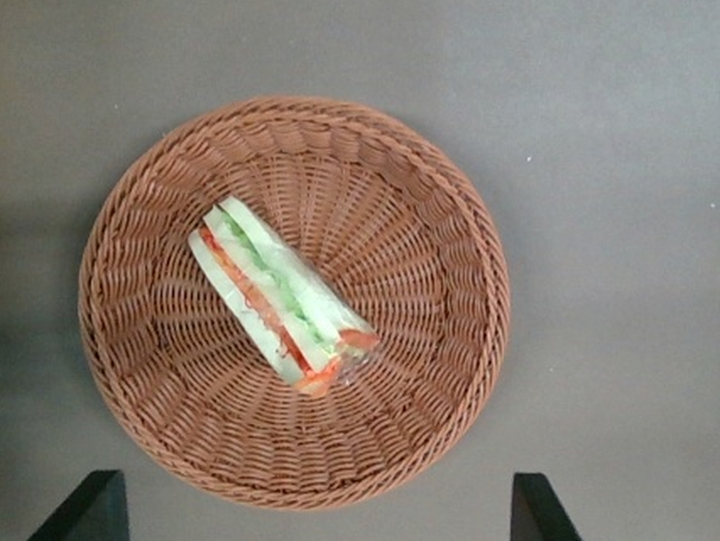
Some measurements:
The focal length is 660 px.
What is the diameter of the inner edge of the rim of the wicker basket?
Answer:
275 mm
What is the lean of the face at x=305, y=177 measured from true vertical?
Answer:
83°
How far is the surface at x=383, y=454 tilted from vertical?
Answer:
32°
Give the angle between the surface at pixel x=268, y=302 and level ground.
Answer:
41°
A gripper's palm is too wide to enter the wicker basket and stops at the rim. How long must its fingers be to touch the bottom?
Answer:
43 mm
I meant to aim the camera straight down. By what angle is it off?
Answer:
12°
